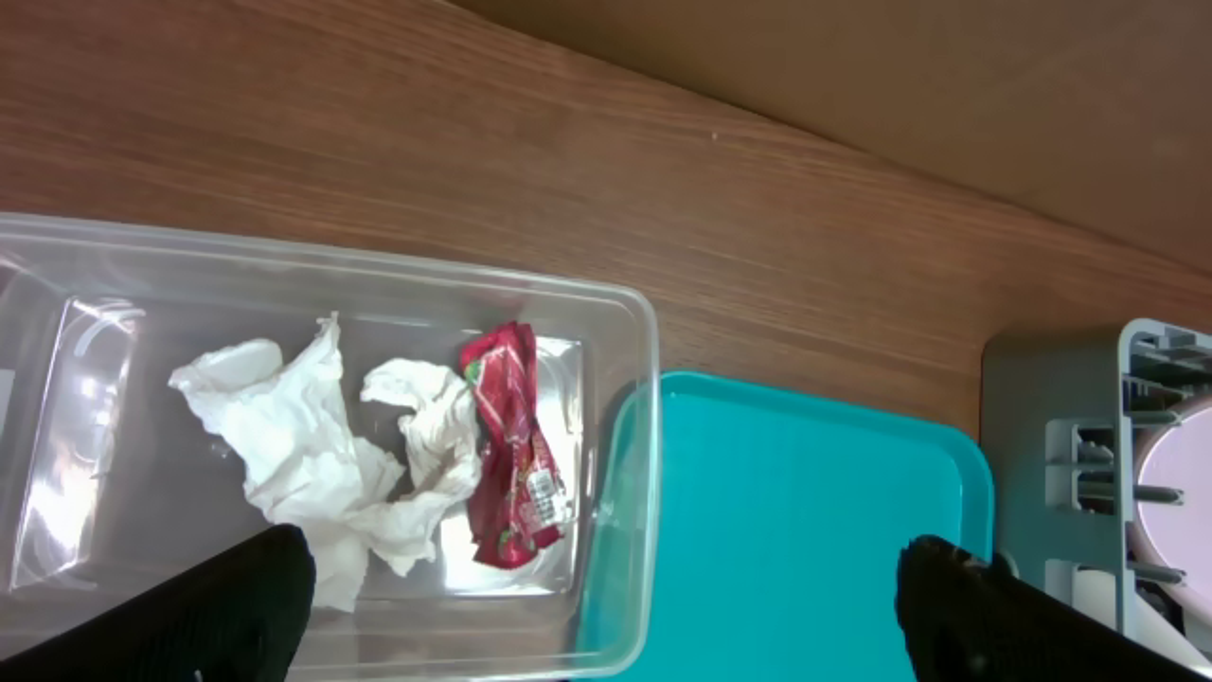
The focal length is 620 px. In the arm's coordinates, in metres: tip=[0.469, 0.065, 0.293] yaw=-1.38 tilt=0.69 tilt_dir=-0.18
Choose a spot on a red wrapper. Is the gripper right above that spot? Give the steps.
Red wrapper: pixel (516, 504)
Spot straight below the gripper: (474, 481)
Offset right in the image ≈ 0.023 m
Offset up in the image ≈ -0.013 m
Image right, in the arm's axes = (cos(yaw), sin(yaw)) = (cos(-1.38), sin(-1.38)) = (0.190, -0.982)
Image up, in the arm's axes = (-sin(yaw), cos(yaw)) = (0.982, 0.190)
Move = offset right × image right + offset up × image up = 0.023 × (0.190, -0.982) + (-0.013) × (0.982, 0.190) = (-0.008, -0.025) m
Goal = tip + move = (0.469, 0.065) + (-0.008, -0.025) = (0.461, 0.040) m
Distance to move = √((-0.008)² + (-0.025)²) = 0.026 m
Lined up (within 0.02 m)? 0.026 ≥ 0.02, so no
